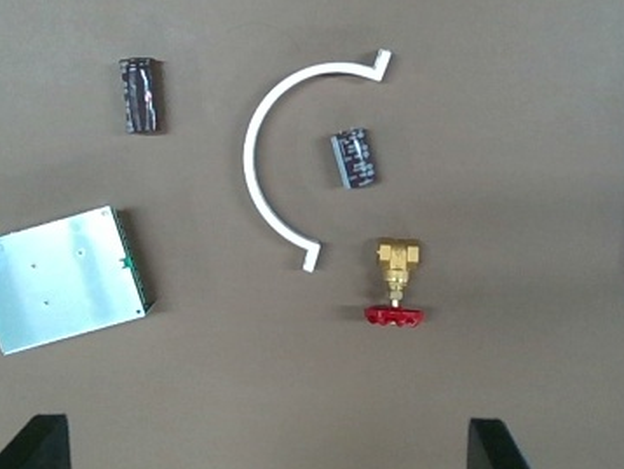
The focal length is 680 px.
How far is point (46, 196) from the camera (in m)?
0.595
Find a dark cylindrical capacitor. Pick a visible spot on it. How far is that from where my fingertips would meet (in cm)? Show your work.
Where the fingertips would meet: at (268, 454), depth ≈ 16.4 cm
Dark cylindrical capacitor: at (349, 143), depth ≈ 56.5 cm
Forward = object depth - fingertip depth = 56.5 - 16.4 = 40.1 cm
Right of the fingertips ≈ 4.3 cm
Down from the fingertips ≈ -10.9 cm
Total distance = √(forward² + right² + down²) = √(40.1² + 4.3² + (-10.9)²) = 41.8 cm
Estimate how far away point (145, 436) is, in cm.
62.5
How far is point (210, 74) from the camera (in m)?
0.582
